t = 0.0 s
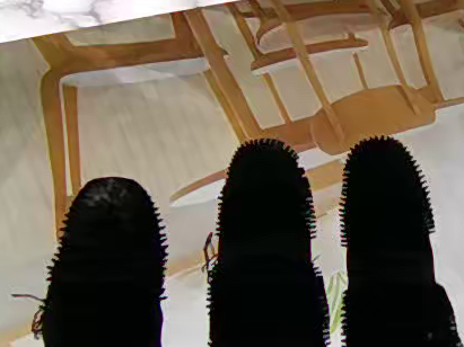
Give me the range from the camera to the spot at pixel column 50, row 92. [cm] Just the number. 54.1
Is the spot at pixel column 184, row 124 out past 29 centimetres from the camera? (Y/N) Y.
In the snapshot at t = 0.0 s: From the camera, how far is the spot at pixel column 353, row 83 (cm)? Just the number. 65.4
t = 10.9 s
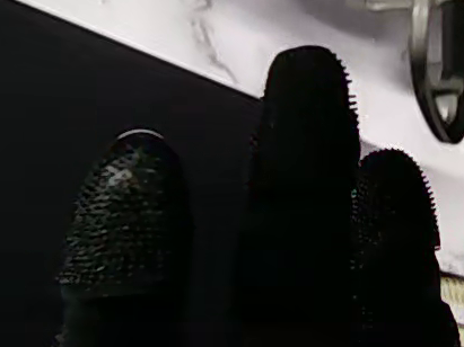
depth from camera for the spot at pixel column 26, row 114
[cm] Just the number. 17.1
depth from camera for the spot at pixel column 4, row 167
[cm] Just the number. 16.6
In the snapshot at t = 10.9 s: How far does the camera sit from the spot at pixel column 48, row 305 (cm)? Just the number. 15.9
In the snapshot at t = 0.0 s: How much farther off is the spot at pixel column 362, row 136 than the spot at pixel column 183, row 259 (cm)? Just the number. 10.0
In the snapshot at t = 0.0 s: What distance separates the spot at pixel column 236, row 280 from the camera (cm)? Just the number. 11.3
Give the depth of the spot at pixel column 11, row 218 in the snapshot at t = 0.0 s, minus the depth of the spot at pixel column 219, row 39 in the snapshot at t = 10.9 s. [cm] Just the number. 34.0
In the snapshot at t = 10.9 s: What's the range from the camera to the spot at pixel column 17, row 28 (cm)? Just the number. 17.6
